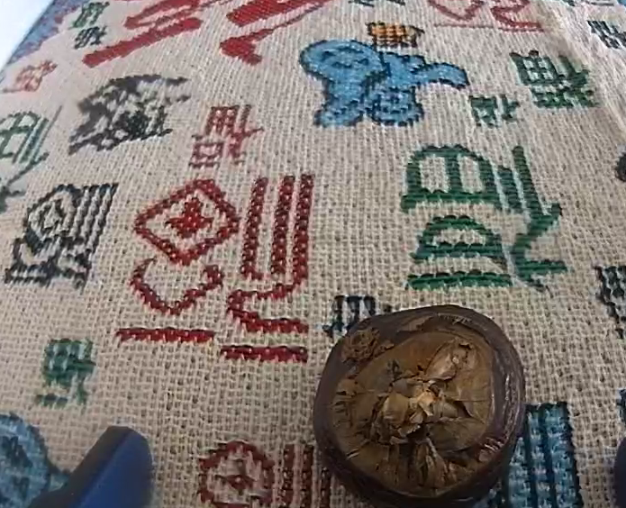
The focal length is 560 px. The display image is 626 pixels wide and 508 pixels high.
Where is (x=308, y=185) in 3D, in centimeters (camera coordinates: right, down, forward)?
(-0.1, -2.0, 16.0)

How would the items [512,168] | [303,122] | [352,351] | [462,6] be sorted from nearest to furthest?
[352,351]
[512,168]
[303,122]
[462,6]

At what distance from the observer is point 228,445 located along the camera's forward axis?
0.371 feet

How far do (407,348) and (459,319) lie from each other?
0.039 ft

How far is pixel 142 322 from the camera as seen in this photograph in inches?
5.31

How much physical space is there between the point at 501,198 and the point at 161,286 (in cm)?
9.6

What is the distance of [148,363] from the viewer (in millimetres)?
128

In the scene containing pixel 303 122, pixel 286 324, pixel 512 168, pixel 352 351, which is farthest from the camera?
pixel 303 122

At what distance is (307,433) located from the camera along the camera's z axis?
11.4cm

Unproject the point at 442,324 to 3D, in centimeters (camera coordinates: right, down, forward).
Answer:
(2.4, 1.3, 10.0)

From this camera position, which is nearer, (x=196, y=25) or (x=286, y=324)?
(x=286, y=324)

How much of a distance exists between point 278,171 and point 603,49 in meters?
0.14

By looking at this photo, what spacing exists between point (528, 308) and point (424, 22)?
0.469 ft

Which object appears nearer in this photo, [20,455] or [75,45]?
[20,455]

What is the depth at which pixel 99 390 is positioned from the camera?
4.89 inches

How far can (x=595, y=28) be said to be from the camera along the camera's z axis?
0.694 feet

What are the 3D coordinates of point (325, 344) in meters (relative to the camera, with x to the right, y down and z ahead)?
(0.003, 0.021, 0.126)

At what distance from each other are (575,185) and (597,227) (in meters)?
0.02

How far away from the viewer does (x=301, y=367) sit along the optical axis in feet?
0.41

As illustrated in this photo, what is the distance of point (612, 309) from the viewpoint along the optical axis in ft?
0.40

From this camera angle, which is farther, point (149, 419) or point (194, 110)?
point (194, 110)

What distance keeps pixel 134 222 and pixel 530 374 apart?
0.12 metres

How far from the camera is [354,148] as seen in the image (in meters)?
0.17
